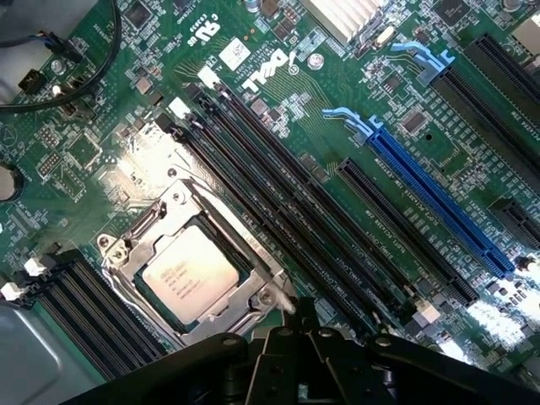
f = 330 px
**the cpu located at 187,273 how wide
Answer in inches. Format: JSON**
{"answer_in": 1.6}

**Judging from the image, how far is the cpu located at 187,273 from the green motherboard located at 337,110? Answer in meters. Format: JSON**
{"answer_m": 0.108}

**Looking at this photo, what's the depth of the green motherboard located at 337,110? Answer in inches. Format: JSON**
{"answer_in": 5.8}

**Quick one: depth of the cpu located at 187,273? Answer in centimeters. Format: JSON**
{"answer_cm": 16.9}

